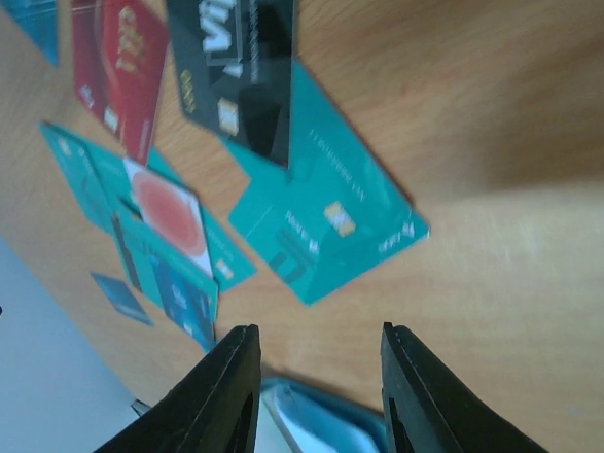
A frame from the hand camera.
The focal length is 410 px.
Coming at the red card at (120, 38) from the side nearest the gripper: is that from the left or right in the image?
right
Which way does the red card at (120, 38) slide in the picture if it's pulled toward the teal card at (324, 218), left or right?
right
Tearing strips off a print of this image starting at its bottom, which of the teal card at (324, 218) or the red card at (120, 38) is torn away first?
the teal card
